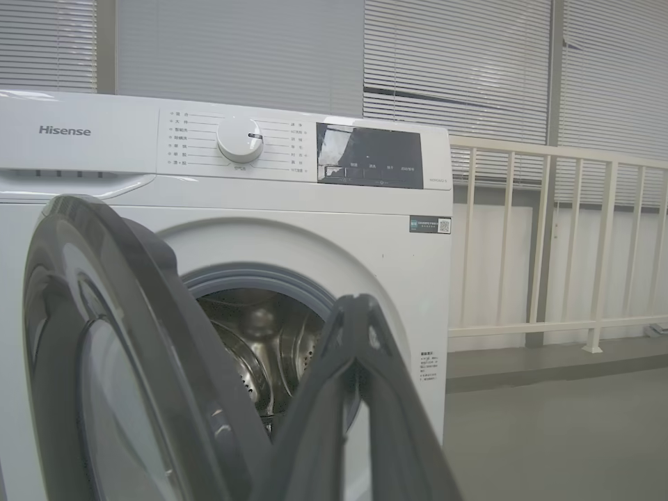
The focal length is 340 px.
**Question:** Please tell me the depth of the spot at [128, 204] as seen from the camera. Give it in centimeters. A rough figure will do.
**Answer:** About 41 centimeters

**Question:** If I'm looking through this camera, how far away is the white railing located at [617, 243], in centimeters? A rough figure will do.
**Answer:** About 137 centimeters

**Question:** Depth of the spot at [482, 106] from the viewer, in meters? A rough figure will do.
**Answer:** About 1.33 meters

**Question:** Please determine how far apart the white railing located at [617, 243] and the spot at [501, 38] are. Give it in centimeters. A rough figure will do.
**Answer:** About 100 centimeters

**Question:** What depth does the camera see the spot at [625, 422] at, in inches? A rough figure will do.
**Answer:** About 40 inches

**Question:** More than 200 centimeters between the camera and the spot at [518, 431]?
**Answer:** No

